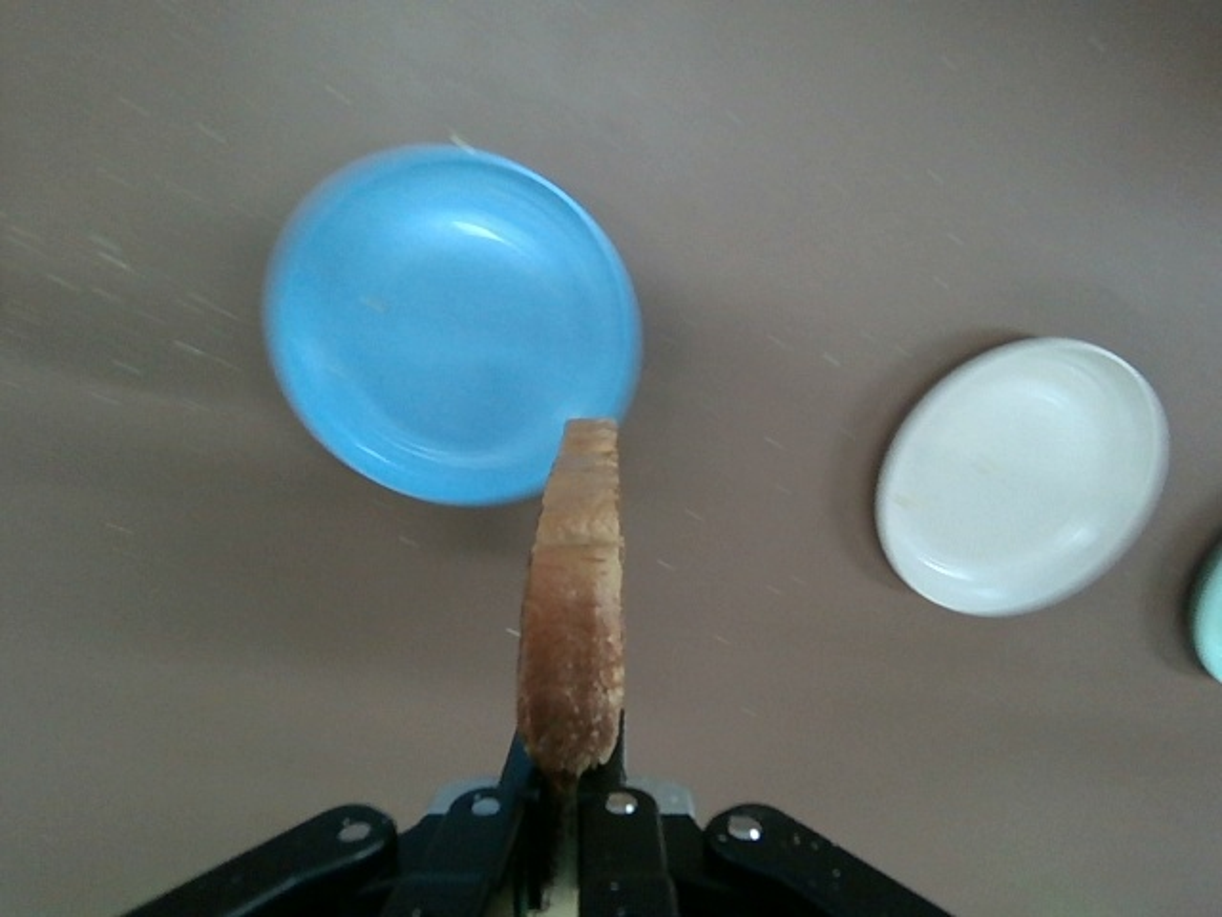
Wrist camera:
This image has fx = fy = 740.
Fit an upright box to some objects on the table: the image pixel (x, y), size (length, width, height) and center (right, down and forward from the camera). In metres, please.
- white plate: [1032, 467], [0.197, 0.195, 0.020], [0.278, 0.016, 0.504] m

